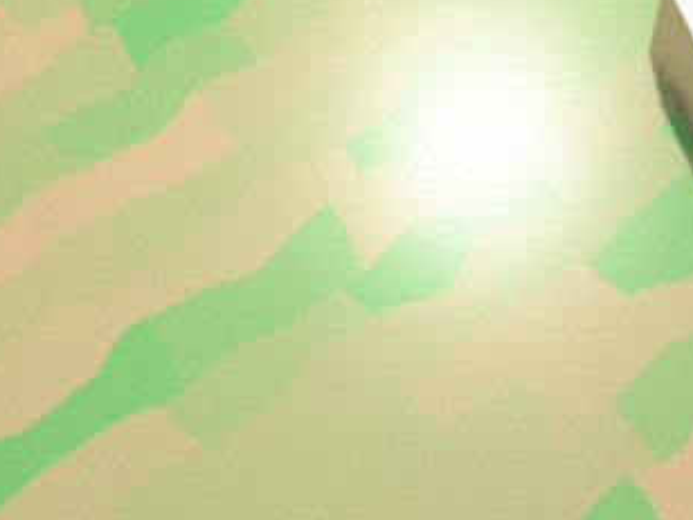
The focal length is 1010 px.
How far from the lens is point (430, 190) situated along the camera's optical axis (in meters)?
0.185

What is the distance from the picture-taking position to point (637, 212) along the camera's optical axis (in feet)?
0.581

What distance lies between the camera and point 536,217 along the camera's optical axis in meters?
0.180

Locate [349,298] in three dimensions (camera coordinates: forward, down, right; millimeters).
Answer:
(178, 7, 1)

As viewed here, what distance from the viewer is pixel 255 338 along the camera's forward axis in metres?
0.178

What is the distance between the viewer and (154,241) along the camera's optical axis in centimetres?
18.9

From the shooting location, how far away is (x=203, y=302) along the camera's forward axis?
18.2 centimetres

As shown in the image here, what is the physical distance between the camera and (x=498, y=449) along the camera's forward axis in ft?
0.535

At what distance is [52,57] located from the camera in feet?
0.689

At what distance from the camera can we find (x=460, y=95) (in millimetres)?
193
